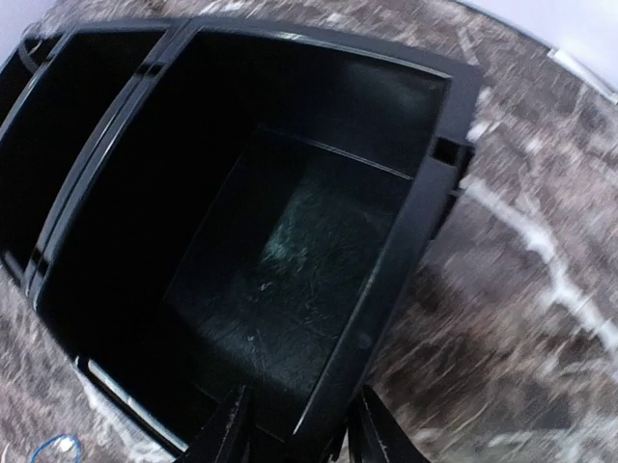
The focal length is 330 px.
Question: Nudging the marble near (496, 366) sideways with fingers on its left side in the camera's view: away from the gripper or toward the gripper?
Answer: Away from the gripper.

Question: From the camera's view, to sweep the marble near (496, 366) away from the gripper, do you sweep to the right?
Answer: Yes.

